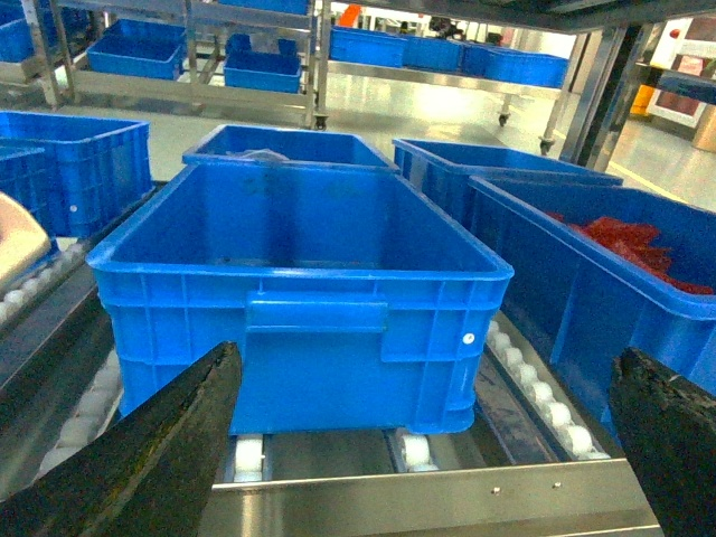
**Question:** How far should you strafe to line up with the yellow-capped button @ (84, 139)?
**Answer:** I don't see a yellow-capped button.

**Question:** Left or right: where is the blue crate @ (297, 297) relative to the jaws?
**Answer:** That's left.

